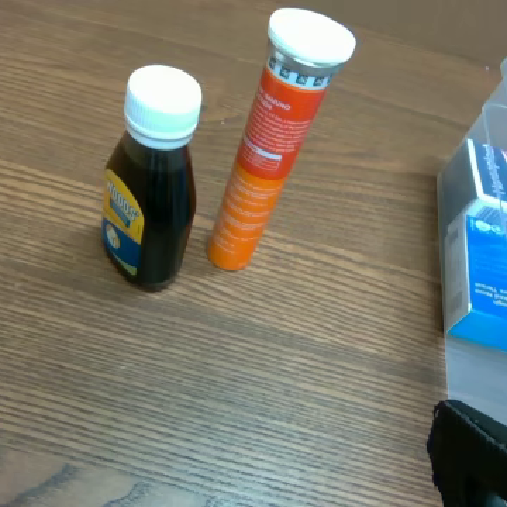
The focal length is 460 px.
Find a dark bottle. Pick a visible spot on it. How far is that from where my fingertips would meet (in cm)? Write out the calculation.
Where the fingertips would meet: at (205, 416), depth: about 9.5 cm
Dark bottle: at (152, 179), depth: about 19.6 cm
Forward = object depth - fingertip depth = 19.6 - 9.5 = 10.1 cm
Right of the fingertips: about -2.4 cm
Down from the fingertips: about -6.6 cm
Total distance = sqrt(forward^2 + right^2 + down^2) = sqrt(10.1^2 + (-2.4)^2 + (-6.6)^2) = 12.3 cm
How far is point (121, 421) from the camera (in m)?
0.21
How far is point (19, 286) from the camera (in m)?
0.24
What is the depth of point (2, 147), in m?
0.30
